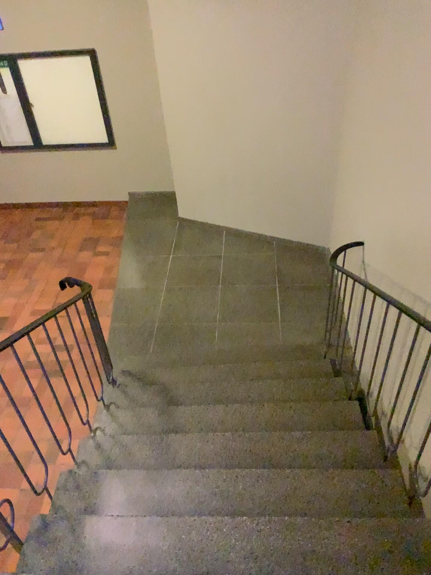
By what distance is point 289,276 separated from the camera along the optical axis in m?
4.98

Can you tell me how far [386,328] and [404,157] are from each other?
959 millimetres

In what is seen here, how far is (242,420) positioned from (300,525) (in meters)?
0.99

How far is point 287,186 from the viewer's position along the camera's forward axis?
194 inches

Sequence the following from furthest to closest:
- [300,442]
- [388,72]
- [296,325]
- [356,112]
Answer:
[296,325]
[356,112]
[388,72]
[300,442]

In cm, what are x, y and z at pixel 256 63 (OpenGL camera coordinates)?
(37, 197, -430)

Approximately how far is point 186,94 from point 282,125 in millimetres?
1058

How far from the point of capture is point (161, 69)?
15.7ft

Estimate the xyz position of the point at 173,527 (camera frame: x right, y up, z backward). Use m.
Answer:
(-0.17, -1.00, -1.93)

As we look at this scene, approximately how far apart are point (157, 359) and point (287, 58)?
282cm

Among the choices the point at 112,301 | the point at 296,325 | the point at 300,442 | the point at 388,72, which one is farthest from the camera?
the point at 112,301

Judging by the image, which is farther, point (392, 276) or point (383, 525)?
point (392, 276)

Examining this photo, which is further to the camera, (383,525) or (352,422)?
(352,422)

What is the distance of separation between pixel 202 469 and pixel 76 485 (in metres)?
0.60

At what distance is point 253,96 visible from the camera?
449 centimetres

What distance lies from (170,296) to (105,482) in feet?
8.81

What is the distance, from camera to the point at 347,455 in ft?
7.92

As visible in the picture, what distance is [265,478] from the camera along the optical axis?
2.27 metres

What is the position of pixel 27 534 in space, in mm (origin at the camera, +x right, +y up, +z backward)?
(-762, -1027, -1936)

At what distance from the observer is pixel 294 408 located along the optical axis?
2.97 metres

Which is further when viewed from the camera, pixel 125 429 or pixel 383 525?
pixel 125 429

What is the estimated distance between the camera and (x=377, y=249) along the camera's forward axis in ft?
10.2

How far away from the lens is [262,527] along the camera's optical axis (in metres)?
1.91
